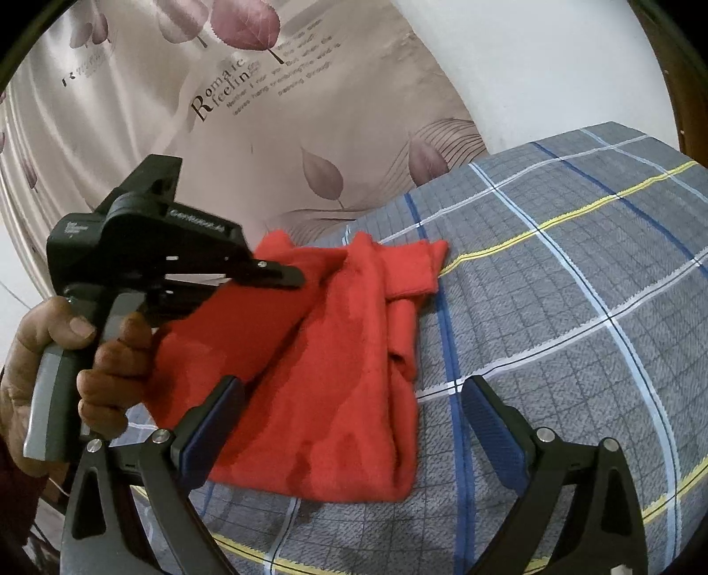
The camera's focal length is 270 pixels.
[INFO] camera-to-point at column 236, row 472 distance (metres): 0.13
[INFO] lens-to-point at column 333, row 453 distance (metres): 0.13
[INFO] nearer the camera, the point at column 505, row 375 or the point at column 317, row 266: point at column 505, row 375
[INFO] front-most of the point at column 553, row 199, the point at column 390, row 125: point at column 553, row 199
[INFO] depth of the point at column 277, row 520 (metres): 0.13
